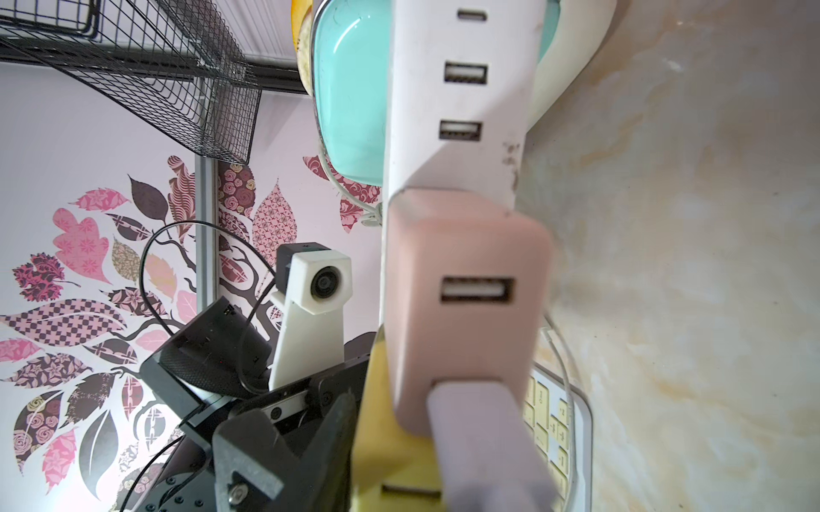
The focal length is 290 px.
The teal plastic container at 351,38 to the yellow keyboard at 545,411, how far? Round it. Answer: about 29 centimeters
